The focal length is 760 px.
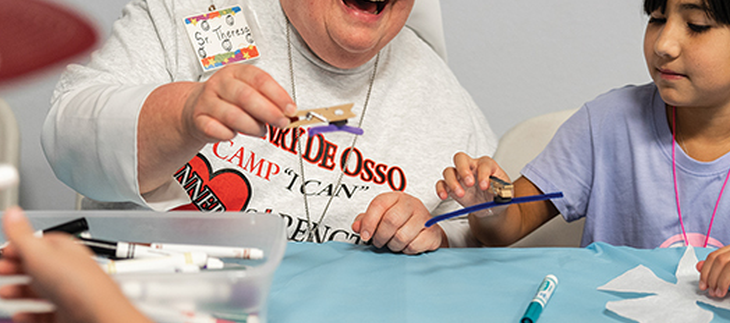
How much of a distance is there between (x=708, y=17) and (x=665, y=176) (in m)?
0.36

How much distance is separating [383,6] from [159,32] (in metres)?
0.47

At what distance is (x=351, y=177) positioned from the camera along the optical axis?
1.58m

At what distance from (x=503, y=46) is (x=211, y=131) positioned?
4.86 feet

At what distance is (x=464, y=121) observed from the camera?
1766 millimetres

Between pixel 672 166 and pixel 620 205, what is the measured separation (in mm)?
138

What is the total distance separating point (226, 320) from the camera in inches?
30.9

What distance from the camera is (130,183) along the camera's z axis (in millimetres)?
1301

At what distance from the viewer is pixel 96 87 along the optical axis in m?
1.38

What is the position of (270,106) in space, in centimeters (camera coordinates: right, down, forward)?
(-13, -8, 106)

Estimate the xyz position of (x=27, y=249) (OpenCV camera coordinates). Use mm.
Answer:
(-299, 78, 690)

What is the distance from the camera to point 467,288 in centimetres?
109

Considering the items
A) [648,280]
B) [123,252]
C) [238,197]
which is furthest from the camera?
[238,197]

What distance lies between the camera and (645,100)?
5.40 feet

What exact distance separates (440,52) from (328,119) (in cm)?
90

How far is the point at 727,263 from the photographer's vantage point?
40.0 inches

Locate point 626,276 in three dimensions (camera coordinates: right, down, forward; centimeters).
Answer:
(38, 17, 111)

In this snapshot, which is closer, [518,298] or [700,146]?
[518,298]

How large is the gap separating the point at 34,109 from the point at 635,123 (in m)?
1.80

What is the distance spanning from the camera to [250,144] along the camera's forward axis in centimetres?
154

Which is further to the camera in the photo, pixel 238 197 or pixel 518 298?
pixel 238 197

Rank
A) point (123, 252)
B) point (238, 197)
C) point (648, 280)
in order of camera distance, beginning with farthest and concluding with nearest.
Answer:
1. point (238, 197)
2. point (648, 280)
3. point (123, 252)

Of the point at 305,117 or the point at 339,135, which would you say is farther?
the point at 339,135
